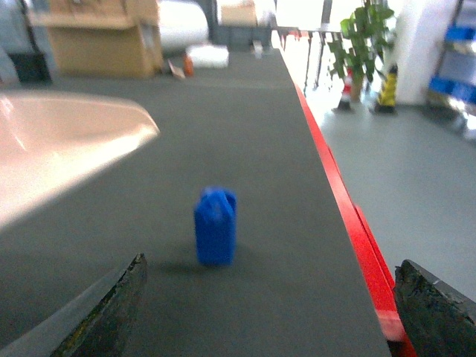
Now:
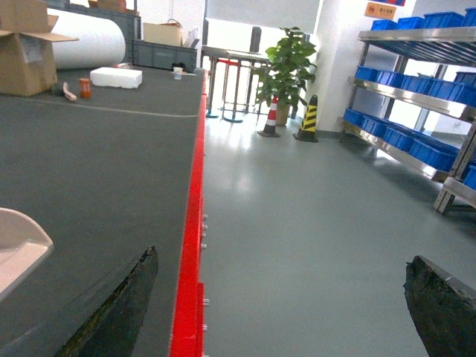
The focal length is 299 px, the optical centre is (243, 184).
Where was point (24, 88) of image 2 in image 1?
[143, 71]
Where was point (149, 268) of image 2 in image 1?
on the gripper
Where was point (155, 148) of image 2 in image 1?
[264, 111]
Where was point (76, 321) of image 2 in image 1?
on the gripper
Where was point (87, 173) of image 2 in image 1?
[218, 130]
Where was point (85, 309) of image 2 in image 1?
on the gripper
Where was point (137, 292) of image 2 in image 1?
on the gripper
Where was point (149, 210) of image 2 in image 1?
[280, 155]
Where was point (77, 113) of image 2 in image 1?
[188, 88]
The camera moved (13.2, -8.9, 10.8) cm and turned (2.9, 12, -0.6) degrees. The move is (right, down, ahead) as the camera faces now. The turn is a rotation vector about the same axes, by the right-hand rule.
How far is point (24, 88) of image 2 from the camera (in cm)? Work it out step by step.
Match in image 1: (143, 71)
Lens distortion: small
Corrected for the turn = (143, 71) rotated by (-2.9, -12, 0.6) degrees = (71, 76)
Parallax in x = 71 - 24 = 47 px
Pixels from centre = 71 - 243 = -172 px
Depth = (focal length · move right - pixels from centre · move ahead) / parallax = (299 · 13.2 - (-172) · 10.8) / 47 = (3946.8 - (-1857.6)) / 47 = 5804.4 / 47 = 123.5 cm
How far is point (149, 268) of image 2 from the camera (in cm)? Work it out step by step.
Match in image 1: it moves with the camera, so can't triangulate
Depth by eye ≈ 9.3 cm
